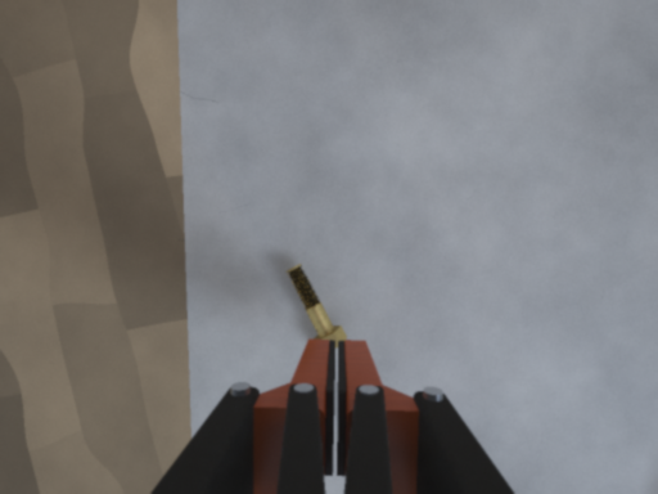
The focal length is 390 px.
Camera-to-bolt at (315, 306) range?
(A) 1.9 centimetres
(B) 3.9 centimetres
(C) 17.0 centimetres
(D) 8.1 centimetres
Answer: C
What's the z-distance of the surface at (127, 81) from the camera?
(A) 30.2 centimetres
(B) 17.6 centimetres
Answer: B
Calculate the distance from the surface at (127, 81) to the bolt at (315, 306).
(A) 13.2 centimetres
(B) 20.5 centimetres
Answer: A
